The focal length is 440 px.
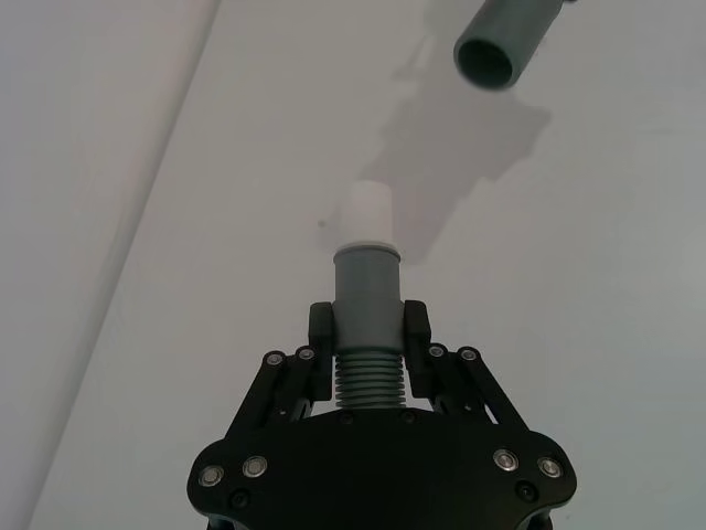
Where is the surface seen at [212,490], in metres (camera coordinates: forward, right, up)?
(0.091, -0.029, -0.047)

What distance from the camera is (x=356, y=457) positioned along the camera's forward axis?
96mm

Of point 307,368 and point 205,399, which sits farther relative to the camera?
point 205,399

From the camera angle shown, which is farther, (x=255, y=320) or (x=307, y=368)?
(x=255, y=320)

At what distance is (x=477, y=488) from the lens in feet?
0.286

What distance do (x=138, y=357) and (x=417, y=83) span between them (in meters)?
0.276

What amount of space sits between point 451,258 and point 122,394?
247mm

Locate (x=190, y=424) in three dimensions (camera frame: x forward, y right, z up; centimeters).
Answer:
(28.7, -10.8, -10.5)

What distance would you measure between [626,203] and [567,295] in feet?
0.203

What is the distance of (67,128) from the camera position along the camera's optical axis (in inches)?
12.16

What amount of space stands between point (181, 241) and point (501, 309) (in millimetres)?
230

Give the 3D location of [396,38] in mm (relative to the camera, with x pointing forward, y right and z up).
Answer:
(310, 32, 164)

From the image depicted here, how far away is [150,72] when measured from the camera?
358 millimetres

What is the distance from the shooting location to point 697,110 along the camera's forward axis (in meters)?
0.238

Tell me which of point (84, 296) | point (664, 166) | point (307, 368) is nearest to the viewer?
point (307, 368)

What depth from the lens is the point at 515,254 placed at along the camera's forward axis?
0.851 feet

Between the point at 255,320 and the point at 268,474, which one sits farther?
the point at 255,320

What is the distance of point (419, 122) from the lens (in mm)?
293

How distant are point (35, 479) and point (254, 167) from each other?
28.1 centimetres

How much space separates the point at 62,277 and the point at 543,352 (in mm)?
333

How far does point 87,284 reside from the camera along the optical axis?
335 millimetres

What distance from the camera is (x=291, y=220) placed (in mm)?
305

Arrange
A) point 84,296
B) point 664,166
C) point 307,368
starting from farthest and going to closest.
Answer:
point 84,296 > point 664,166 > point 307,368
